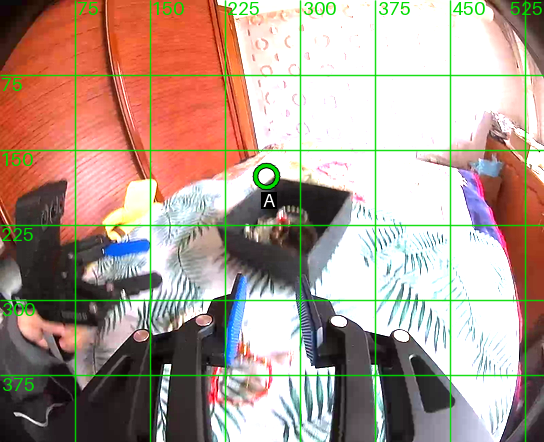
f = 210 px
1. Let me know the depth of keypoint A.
1.04 m
